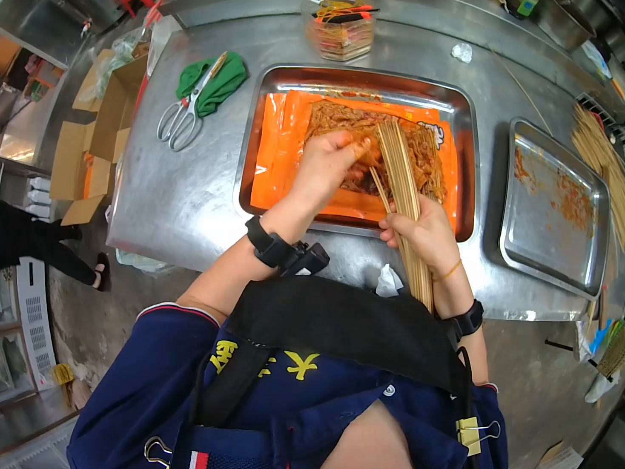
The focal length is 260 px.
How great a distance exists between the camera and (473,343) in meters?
0.273

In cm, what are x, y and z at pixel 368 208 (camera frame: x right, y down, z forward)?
(8.6, -4.1, 39.7)

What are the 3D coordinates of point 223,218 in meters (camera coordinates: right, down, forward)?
(-0.155, -0.028, 0.437)

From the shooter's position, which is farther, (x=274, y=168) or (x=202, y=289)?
(x=274, y=168)

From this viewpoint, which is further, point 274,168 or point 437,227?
point 274,168

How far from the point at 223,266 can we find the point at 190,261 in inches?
7.75

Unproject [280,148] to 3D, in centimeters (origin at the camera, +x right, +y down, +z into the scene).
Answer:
(-5.4, -14.8, 43.1)

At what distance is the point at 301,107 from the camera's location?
16.54 inches

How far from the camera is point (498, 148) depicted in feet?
1.313

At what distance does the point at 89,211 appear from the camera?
0.873m

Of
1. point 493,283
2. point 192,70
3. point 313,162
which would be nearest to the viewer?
point 313,162

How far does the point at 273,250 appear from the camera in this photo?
293mm

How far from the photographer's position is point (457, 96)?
384mm

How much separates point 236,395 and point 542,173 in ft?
2.080

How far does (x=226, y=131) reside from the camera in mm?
449

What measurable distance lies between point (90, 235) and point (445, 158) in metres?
1.851

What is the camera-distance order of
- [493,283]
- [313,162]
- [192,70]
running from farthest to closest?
[192,70] > [493,283] > [313,162]

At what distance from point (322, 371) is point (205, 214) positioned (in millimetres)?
361

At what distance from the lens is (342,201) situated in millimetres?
403

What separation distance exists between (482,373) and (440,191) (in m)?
0.267

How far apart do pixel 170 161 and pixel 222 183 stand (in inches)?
5.15

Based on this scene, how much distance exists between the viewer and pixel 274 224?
283mm

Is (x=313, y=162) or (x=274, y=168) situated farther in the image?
(x=274, y=168)
